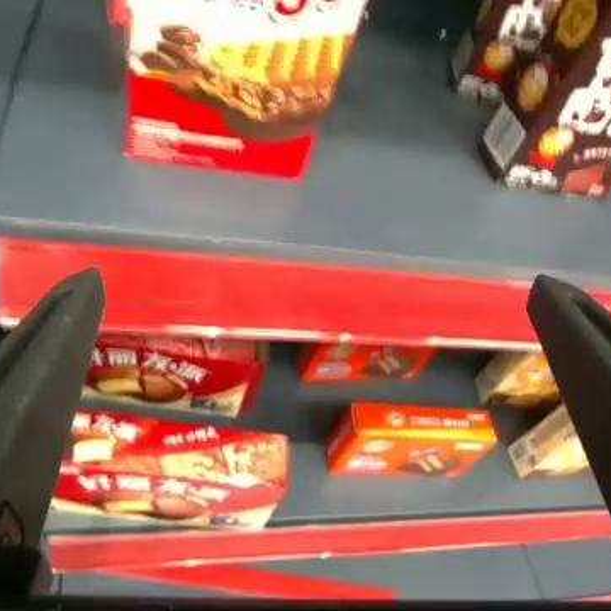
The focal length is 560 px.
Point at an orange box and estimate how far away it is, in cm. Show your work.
Location: (409, 437)
Opposite edges: (330, 438), (496, 440)
Apparent size = sqrt((496 - 330)^2 + (440 - 438)^2) = 166 px
Real size: about 19.5 cm
Distance from the camera = focal length * real size / apparent size = 560 * 19.5 / 166 = 65.8 cm
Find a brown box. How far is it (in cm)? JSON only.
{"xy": [606, 85], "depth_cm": 32.0}
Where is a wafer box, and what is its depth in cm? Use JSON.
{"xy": [233, 85], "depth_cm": 27.2}
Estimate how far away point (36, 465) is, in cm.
8.7
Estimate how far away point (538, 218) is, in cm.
35.1
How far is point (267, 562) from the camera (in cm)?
62.1
